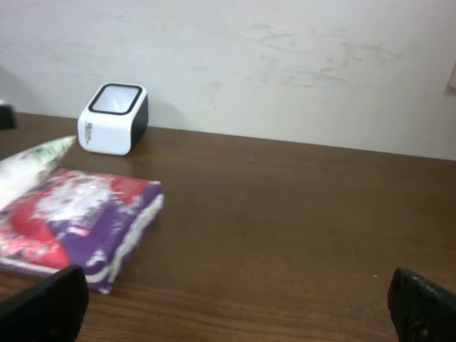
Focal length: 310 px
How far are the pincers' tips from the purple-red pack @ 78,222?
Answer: 23.0 cm
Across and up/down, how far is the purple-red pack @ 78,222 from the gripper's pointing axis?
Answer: left: 14.3 cm, down: 8.6 cm
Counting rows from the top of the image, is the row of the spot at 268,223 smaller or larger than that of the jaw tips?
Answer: smaller
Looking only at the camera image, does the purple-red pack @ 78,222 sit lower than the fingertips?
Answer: no
